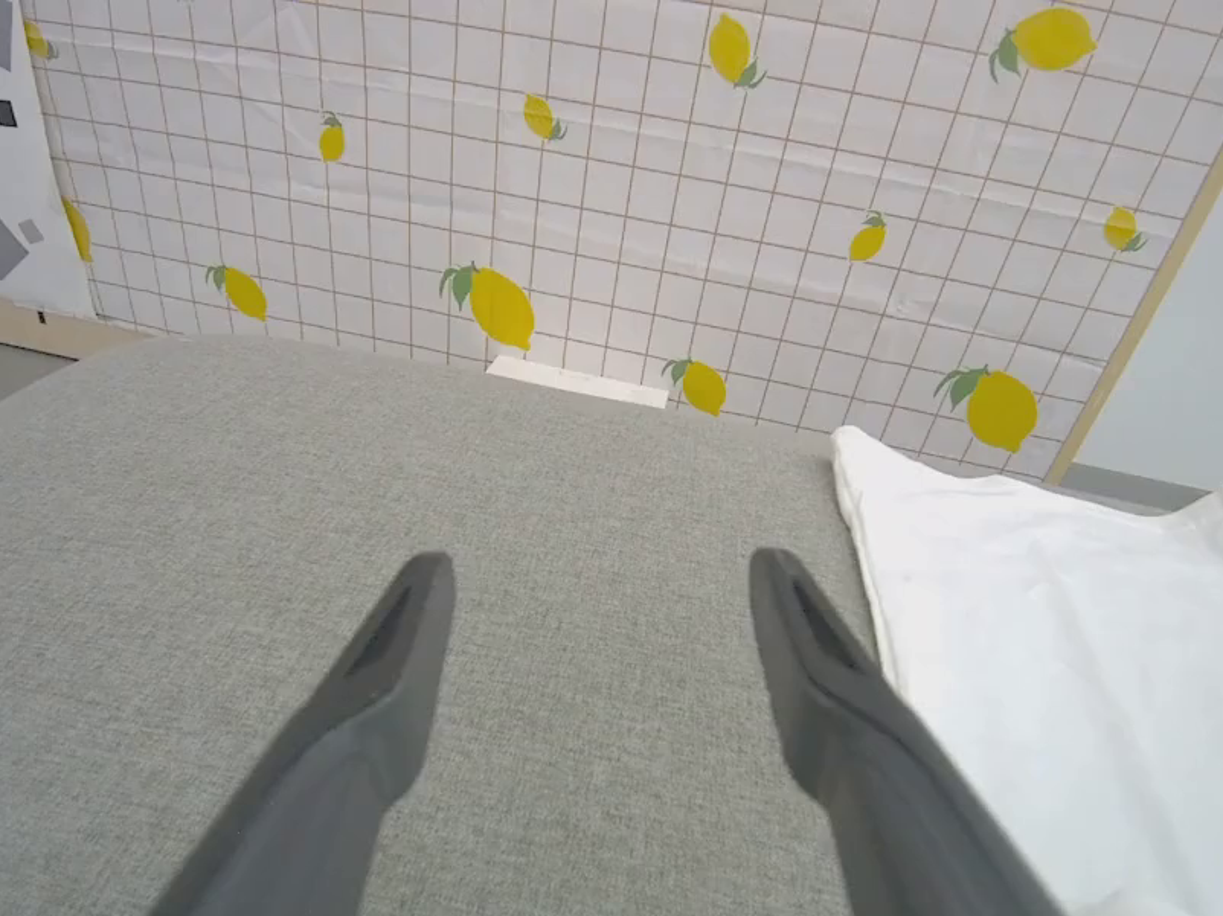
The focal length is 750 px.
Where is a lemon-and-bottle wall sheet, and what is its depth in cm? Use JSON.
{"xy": [821, 203], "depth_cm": 76.9}
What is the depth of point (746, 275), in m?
0.825
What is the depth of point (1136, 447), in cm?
101.3
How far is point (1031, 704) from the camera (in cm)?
23.8
